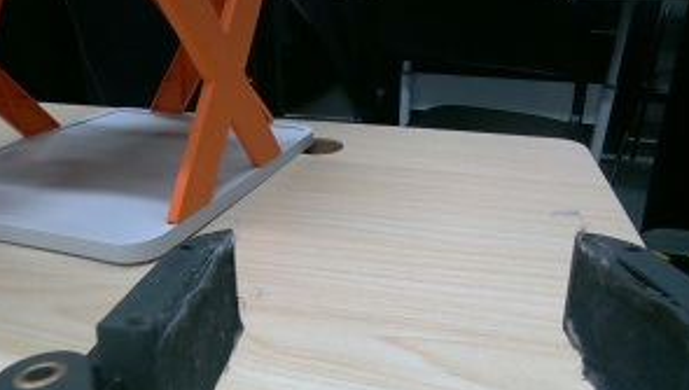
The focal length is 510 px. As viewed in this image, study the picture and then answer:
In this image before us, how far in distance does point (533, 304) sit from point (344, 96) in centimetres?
228.4

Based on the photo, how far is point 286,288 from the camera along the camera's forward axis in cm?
26.5

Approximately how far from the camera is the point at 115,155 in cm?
42.9

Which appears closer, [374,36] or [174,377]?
[174,377]

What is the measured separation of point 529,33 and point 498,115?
1.202 feet

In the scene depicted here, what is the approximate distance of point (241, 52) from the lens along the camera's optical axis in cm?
34.6

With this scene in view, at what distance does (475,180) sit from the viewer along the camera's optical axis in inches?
15.79

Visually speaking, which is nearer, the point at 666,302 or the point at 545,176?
the point at 666,302

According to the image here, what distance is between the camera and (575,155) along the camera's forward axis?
0.459m

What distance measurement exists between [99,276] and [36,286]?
31 mm

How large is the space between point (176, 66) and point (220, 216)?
0.244 metres

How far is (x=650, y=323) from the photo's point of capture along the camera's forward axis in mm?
71

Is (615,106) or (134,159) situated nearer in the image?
(134,159)

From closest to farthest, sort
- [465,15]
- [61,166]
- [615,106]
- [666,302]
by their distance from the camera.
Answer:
[666,302] → [61,166] → [465,15] → [615,106]

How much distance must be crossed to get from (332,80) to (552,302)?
2258 mm

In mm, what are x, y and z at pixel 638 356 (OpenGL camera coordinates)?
(44, -24, -74)

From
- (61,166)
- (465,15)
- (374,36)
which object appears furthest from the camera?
(374,36)

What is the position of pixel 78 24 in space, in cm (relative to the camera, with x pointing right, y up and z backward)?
(-86.8, 55.4, -170.8)

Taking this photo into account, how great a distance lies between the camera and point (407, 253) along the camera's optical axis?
29.7 centimetres

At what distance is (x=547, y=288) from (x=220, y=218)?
0.208 meters

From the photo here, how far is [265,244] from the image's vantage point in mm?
310

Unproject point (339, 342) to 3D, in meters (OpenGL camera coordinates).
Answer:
(-0.002, -0.066, -0.225)

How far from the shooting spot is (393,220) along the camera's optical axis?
33.8 cm
